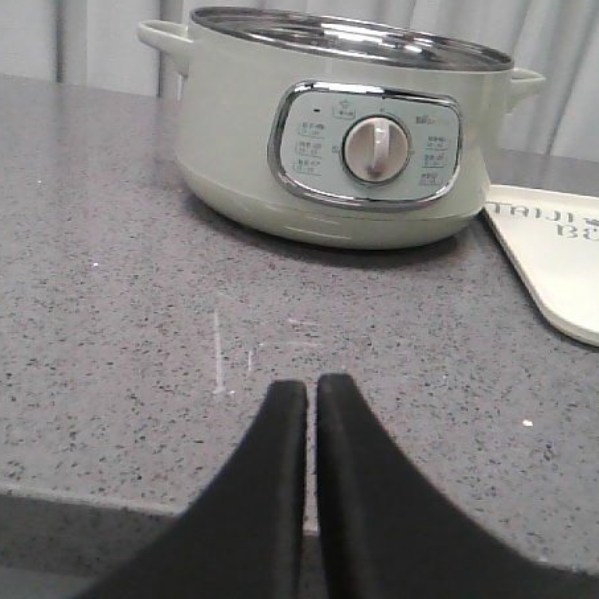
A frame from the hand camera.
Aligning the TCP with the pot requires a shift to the right.
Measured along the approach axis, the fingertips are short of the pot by 29.0 cm.
